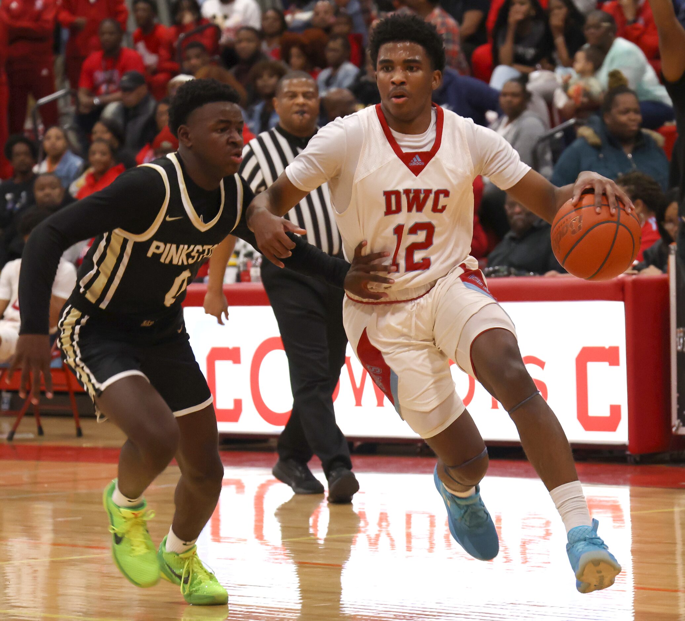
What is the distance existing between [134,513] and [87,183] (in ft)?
51.4

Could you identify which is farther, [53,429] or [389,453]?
[53,429]

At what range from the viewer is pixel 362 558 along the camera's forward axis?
891 centimetres

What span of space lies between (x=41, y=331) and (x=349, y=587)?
181 cm

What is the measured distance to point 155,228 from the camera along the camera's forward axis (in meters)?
7.60

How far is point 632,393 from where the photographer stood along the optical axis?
1351 cm

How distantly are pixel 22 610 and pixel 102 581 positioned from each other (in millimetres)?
1024

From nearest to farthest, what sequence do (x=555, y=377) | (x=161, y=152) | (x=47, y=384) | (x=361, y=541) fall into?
(x=47, y=384) → (x=361, y=541) → (x=555, y=377) → (x=161, y=152)

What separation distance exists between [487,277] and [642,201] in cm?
133

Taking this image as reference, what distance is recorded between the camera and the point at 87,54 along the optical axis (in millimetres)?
29203

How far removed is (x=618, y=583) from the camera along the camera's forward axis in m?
7.82

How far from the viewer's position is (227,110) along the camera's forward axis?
7.82 metres

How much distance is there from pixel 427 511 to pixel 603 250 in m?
4.08

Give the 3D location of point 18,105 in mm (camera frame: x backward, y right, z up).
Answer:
(-29000, -4278, 2704)

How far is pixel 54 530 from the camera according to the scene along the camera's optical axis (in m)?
10.4

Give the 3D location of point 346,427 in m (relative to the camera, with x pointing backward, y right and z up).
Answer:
(-15.26, 0.03, -0.81)

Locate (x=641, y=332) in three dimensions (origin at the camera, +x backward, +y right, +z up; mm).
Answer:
(-13586, 1849, -138)

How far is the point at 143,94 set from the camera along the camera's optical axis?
2548cm

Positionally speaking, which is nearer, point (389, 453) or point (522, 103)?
point (389, 453)

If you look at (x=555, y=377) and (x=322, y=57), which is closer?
(x=555, y=377)

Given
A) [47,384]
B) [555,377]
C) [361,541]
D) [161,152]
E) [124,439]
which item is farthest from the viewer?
[161,152]

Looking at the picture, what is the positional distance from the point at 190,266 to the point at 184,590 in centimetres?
116

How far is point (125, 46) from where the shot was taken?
29.8 metres
